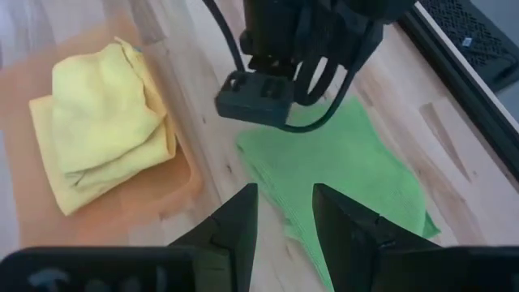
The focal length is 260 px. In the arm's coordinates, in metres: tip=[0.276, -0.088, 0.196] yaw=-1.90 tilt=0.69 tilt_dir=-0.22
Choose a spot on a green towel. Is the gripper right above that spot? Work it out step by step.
Green towel: at (340, 175)
Where the gripper would land: (285, 220)
Gap right in the image ≈ 0.069 m
Gap up in the image ≈ 0.052 m
Image right, in the arm's axes = (cos(yaw), sin(yaw)) = (cos(-1.90), sin(-1.90)) = (-0.323, -0.946)
Image up, in the arm's axes = (-sin(yaw), cos(yaw)) = (0.946, -0.323)
Move = gap right × image right + gap up × image up = 0.069 × (-0.323, -0.946) + 0.052 × (0.946, -0.323) = (0.027, -0.082) m
Target = tip + move = (0.276, -0.088) + (0.027, -0.082) = (0.303, -0.170) m
Length of the move = √(0.027² + (-0.082)²) = 0.086 m
Lined up (within 0.02 m)? 0.086 ≥ 0.02, so no
